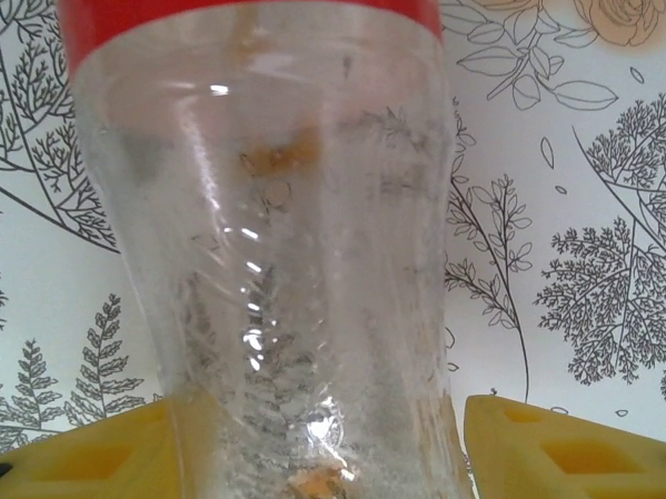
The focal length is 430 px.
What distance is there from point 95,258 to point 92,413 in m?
0.04

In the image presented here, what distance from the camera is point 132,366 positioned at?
104 millimetres

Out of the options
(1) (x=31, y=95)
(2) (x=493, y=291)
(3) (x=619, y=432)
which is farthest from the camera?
(2) (x=493, y=291)

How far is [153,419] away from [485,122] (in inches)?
4.24

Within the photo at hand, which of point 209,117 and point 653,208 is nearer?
point 209,117

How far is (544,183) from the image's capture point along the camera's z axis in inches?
4.83

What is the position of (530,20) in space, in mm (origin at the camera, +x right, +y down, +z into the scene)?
(55, -64, 121)

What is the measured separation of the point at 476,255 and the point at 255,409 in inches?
2.89

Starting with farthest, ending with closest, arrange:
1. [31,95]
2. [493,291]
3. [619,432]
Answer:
[493,291] > [31,95] > [619,432]

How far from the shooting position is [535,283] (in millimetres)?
123

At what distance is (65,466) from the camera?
0.07m

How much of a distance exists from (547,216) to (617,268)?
28 millimetres

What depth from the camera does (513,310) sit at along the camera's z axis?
122 mm

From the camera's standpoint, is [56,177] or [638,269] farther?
[638,269]

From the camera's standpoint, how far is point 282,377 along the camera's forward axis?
3.06 inches

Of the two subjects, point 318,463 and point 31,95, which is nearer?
point 318,463

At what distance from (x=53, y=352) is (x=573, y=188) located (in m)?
0.14

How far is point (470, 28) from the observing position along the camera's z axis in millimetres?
118

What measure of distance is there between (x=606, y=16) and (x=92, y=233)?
0.498ft

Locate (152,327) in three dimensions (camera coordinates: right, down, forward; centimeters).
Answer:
(-4.0, 1.7, 9.6)

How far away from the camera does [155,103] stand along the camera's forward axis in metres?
0.08

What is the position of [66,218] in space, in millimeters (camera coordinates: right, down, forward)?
(-63, -7, 101)

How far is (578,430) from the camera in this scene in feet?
0.24
